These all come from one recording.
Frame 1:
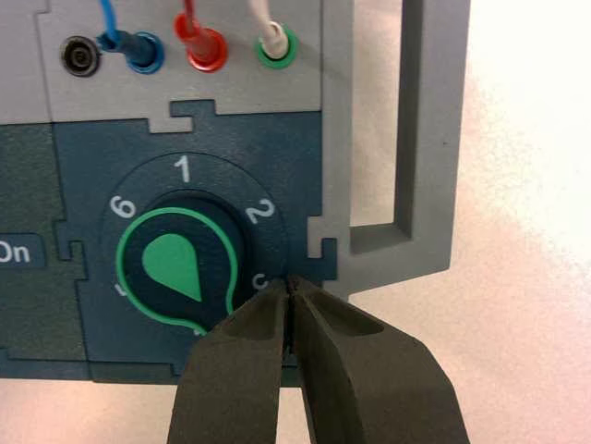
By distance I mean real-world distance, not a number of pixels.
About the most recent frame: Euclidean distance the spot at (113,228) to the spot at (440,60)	131 millimetres.
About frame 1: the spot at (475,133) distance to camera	224 millimetres.
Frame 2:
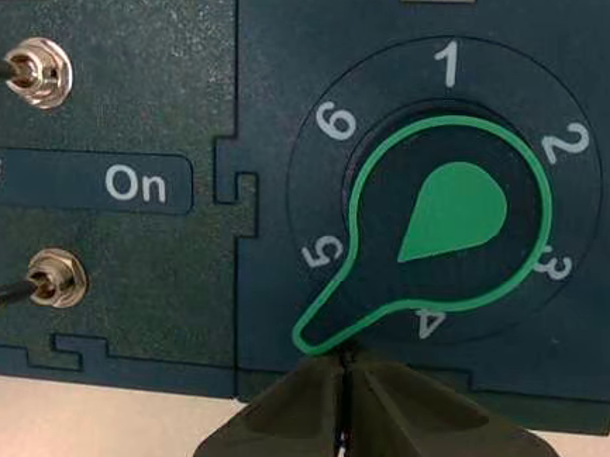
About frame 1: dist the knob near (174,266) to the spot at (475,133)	181 millimetres.
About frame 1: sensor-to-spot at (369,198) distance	232 millimetres.
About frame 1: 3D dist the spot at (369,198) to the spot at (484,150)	67 millimetres.
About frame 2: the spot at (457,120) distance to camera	117 millimetres.
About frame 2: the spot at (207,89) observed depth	145 millimetres.
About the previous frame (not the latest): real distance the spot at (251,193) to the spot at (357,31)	124 millimetres.
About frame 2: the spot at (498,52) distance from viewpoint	134 millimetres.
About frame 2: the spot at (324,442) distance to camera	84 millimetres.
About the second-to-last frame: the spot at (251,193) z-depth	143 millimetres.
